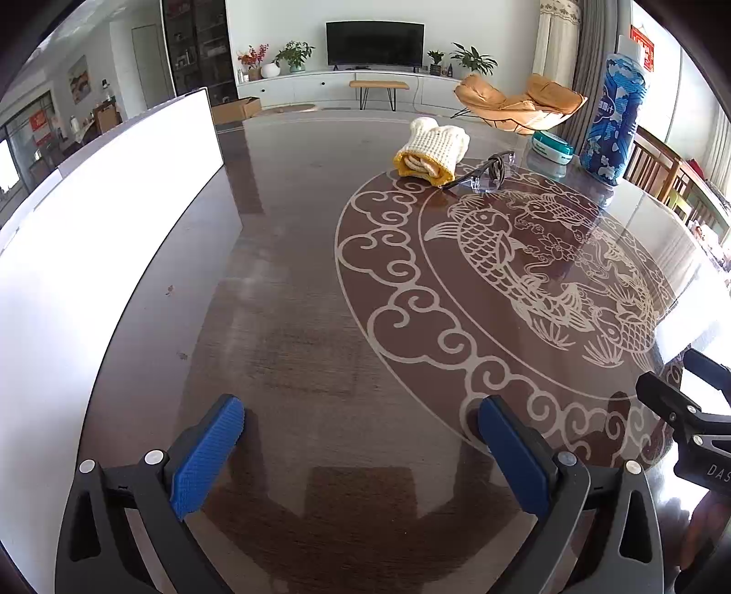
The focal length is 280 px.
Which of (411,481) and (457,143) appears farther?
(457,143)

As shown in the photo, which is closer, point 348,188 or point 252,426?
point 252,426

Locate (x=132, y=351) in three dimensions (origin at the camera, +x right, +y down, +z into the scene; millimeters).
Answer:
(-139, 21, 132)

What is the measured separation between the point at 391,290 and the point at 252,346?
8.0 centimetres

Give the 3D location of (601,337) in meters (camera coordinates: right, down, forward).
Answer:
(0.159, 0.013, 0.134)

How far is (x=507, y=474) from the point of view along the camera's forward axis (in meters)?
0.08

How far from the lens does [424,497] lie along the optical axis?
0.311ft

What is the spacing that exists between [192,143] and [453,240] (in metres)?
0.26

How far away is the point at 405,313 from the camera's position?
0.15 metres

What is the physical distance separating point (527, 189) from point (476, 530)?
28.9 cm

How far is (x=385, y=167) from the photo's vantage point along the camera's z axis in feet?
0.79

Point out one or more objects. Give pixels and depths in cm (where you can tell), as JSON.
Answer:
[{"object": "round fish-patterned table", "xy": [297, 320], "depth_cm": 14.4}, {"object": "yellow cuff", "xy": [444, 177], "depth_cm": 21.1}, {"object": "white container wall", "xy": [114, 206]}]

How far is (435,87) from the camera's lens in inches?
75.29

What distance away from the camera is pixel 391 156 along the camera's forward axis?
0.838ft

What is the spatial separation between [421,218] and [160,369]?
0.20 meters

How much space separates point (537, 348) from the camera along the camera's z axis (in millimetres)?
132

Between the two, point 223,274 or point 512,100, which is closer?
point 223,274

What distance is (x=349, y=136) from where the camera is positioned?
11.50 inches
